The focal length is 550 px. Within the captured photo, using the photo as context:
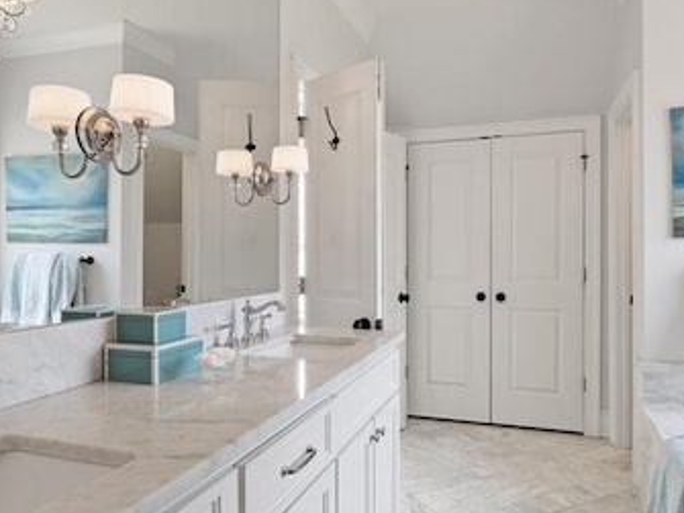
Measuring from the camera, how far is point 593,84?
141 inches

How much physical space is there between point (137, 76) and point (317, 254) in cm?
146

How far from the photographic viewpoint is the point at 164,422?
1049 millimetres

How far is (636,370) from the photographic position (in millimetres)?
2895

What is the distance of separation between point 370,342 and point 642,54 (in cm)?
210

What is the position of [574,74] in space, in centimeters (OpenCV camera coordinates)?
(153, -119, 359)

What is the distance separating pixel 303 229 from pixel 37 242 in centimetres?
160

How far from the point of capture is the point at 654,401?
2670mm

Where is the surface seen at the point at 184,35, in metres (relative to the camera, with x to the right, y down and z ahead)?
(-0.50, -0.71, 1.79)

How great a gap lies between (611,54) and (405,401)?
8.94ft

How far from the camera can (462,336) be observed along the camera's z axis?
13.2 feet

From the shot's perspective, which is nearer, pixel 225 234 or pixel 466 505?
pixel 225 234

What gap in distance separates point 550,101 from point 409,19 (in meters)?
1.10

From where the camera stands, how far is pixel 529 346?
12.6 ft

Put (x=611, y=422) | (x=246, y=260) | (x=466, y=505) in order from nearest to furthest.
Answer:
1. (x=246, y=260)
2. (x=466, y=505)
3. (x=611, y=422)

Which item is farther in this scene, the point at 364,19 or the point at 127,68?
the point at 364,19

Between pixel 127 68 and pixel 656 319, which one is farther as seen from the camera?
pixel 656 319

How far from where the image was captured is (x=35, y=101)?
1.25 m

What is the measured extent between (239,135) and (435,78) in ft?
7.02

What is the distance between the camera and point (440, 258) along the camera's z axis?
13.3ft

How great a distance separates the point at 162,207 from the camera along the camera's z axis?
1.71 meters

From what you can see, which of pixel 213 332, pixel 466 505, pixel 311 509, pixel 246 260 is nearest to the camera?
pixel 311 509

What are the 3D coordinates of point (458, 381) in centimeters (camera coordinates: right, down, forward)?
(86, 92, 402)
